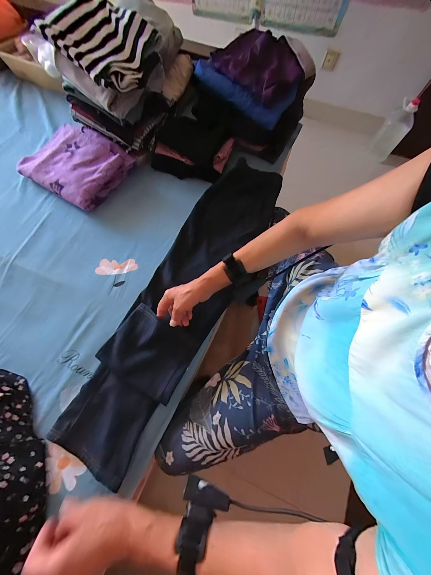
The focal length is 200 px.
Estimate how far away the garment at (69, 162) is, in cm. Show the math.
Opposite edges: (17, 169), (135, 159)
Real size ≈ 38.1 cm
Size in the image = √((135 − 17)² + (169 − 159)²) = 118 px
Distance from the camera = focal length × real size ÷ size in the image = 200 × 38.1 ÷ 118 = 64.6 cm
